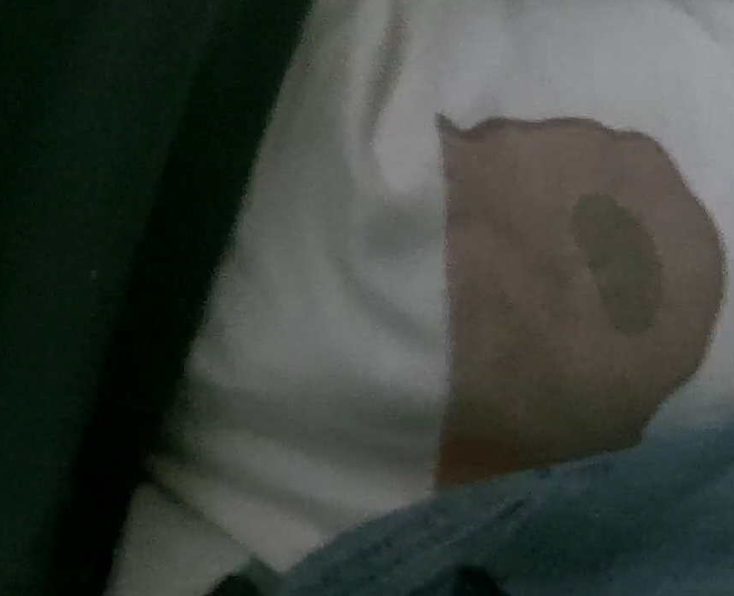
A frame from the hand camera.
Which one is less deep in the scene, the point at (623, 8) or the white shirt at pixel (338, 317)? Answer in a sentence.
Looking at the point at (623, 8) and the white shirt at pixel (338, 317), the camera sits closer to the white shirt at pixel (338, 317).
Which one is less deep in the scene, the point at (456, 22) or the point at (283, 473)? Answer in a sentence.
Looking at the point at (456, 22) and the point at (283, 473), the camera sits closer to the point at (283, 473).
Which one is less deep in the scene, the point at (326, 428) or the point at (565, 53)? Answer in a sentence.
Looking at the point at (326, 428) and the point at (565, 53), the camera sits closer to the point at (326, 428).
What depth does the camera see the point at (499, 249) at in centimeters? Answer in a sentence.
Looking through the camera, the point at (499, 249) is about 15.2 cm away.
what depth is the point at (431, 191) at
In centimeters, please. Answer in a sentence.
Relative to the camera, the point at (431, 191) sits at a depth of 15.6 cm.
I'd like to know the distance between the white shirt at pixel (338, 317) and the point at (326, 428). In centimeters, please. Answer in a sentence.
The distance from the white shirt at pixel (338, 317) to the point at (326, 428) is 2.6 cm.
